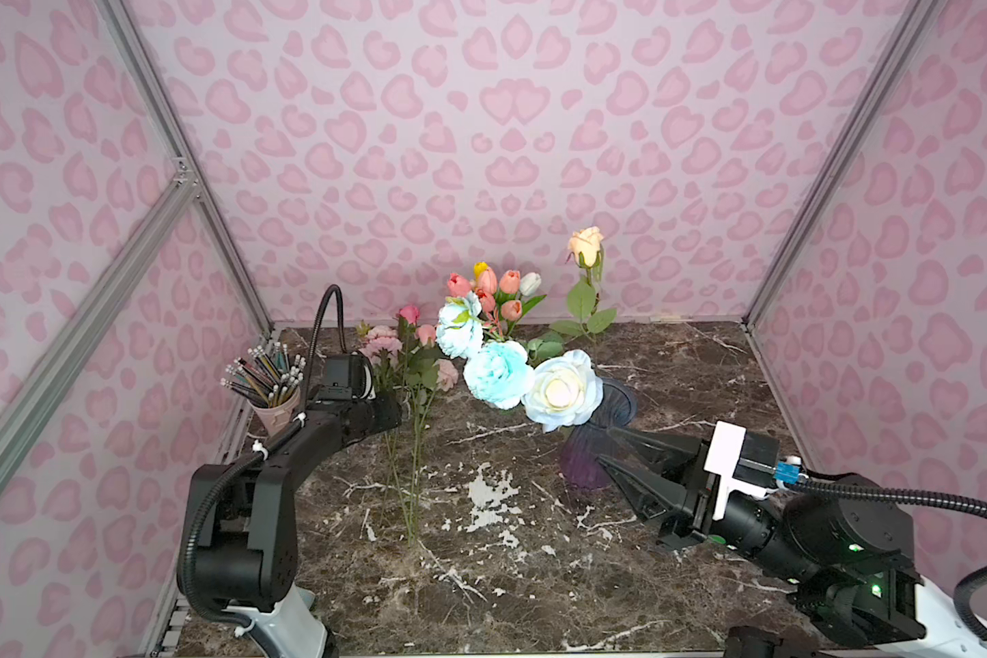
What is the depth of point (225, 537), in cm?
50.0
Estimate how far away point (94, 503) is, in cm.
75.4
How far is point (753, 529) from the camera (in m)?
0.441
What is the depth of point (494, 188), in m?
1.013
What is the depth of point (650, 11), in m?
0.793
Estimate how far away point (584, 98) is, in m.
0.889
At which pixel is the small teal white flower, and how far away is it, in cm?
(460, 327), 52.3 cm
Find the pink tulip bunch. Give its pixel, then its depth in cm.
(505, 300), 83.4 cm
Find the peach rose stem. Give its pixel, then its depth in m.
(585, 245), 0.739 m
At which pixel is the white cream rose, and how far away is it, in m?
(562, 392), 0.553 m
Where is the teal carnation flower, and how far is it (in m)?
(499, 371), 0.554 m
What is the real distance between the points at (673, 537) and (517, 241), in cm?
77.4
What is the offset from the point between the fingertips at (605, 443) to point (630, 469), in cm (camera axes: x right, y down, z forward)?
1.6, 1.8, -2.4
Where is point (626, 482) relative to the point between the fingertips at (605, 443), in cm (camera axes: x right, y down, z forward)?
1.9, 3.6, -0.2
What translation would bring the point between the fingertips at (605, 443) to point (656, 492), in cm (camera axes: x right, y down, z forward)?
3.5, 3.6, -3.6
